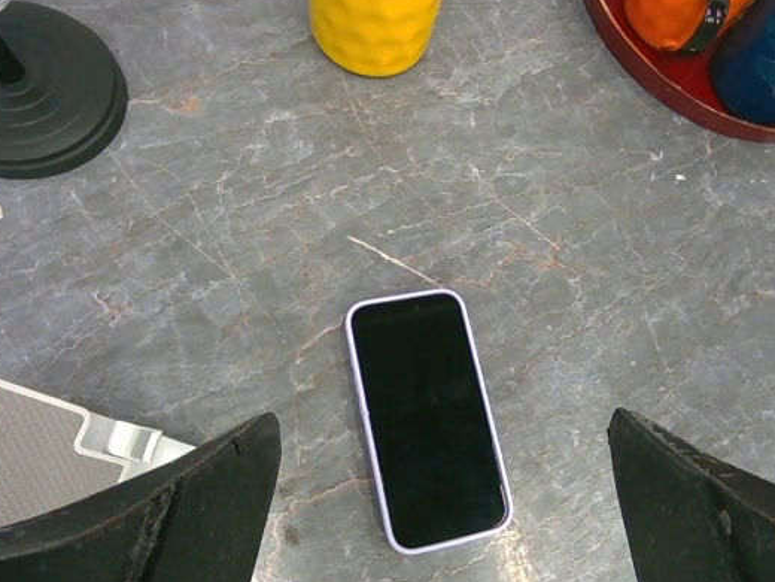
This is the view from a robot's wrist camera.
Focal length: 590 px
Question: Which side of the jaws is the yellow cup on in the picture, left or right?
1) left 2) right
Answer: 1

Question: If the gripper's fingertips can go 8cm, is the phone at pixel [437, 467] too far away to reach in a straight line?
1) Yes 2) No
Answer: 1

Question: Would advancing the gripper 60cm along its pointing direction carry the fingertips beyond the point level with the yellow cup?
1) Yes 2) No
Answer: 1

